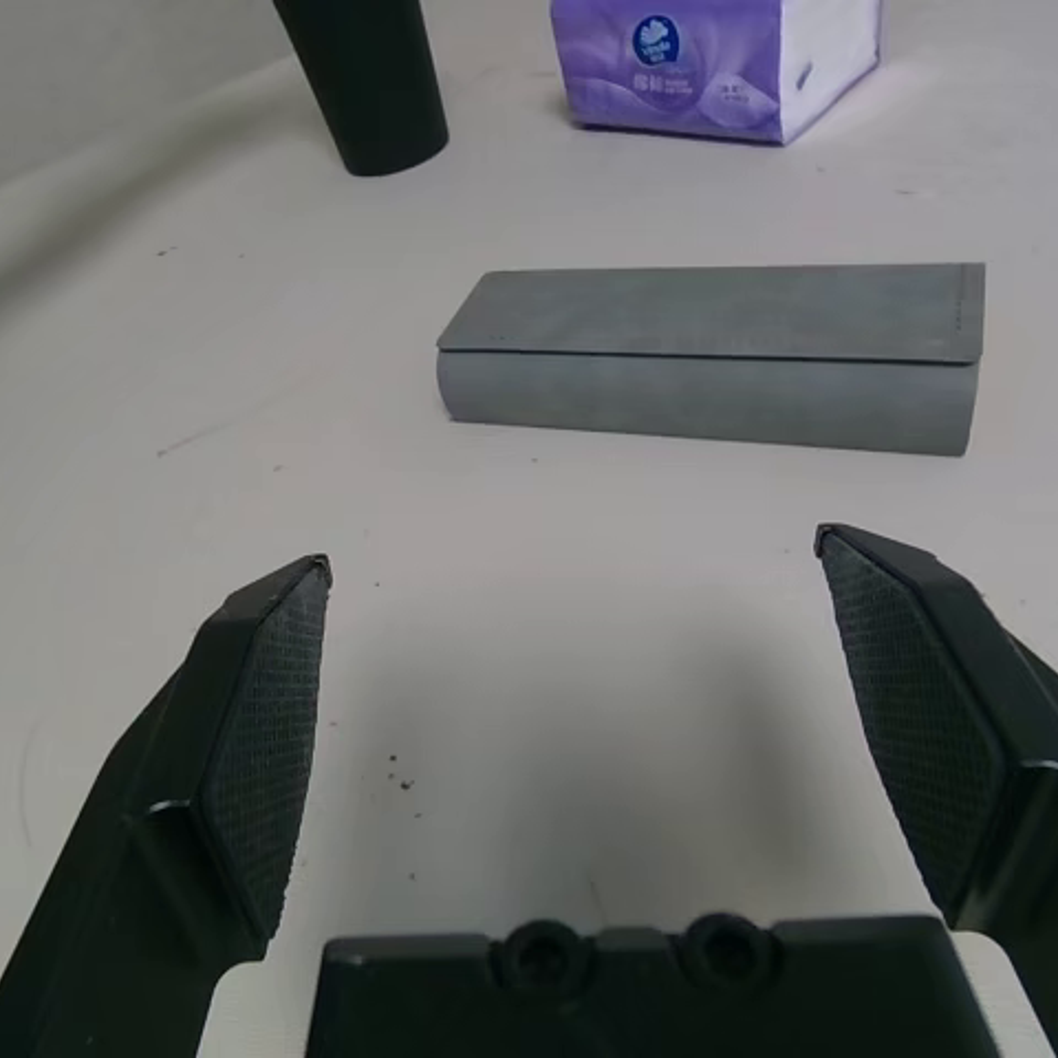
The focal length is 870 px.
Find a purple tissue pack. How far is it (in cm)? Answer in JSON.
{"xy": [699, 67], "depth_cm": 37.1}
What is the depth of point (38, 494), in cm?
31.9
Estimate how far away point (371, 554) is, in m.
0.254
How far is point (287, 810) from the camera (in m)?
0.103
